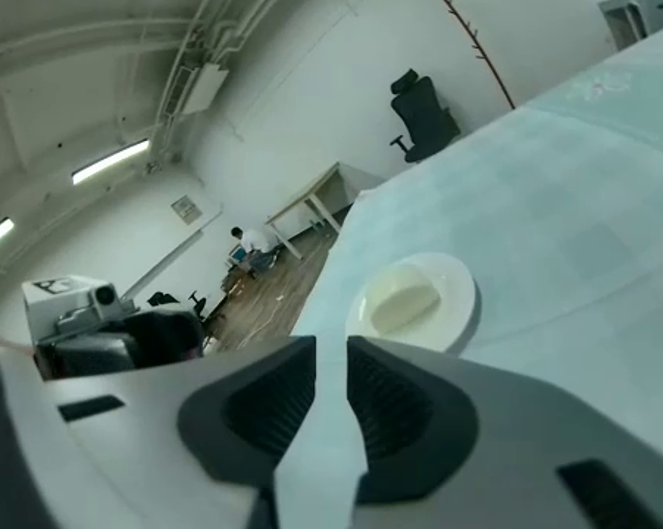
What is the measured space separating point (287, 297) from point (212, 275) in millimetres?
2275

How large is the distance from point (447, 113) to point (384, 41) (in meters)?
1.12

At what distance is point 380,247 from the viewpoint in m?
0.38

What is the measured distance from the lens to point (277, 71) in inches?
84.71

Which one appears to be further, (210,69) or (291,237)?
(291,237)

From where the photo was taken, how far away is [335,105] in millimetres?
2268

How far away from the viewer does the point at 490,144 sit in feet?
1.17

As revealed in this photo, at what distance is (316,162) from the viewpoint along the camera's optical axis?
290.4 cm

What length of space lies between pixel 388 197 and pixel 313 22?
2.79 m

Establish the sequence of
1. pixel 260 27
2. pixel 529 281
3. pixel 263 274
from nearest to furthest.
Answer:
pixel 529 281
pixel 260 27
pixel 263 274

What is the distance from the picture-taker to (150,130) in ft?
8.28

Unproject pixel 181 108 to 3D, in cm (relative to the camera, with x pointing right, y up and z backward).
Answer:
(-211.3, 209.4, -224.9)

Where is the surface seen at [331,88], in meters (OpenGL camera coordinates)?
(0.001, 2.075, -2.139)

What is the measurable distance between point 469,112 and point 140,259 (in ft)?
16.78

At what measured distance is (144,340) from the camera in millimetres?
144

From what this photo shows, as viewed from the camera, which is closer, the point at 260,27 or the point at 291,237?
the point at 260,27

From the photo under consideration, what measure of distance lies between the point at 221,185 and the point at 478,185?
452.2 cm

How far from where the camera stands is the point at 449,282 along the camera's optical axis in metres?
0.22

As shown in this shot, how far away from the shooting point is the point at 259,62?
211.6cm

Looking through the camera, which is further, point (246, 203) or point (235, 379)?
point (246, 203)

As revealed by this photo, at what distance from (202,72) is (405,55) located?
2408mm

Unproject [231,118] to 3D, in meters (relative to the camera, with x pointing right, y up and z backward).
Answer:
(-1.591, 2.245, -2.827)

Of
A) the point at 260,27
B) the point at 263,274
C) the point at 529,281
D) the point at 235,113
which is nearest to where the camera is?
the point at 529,281
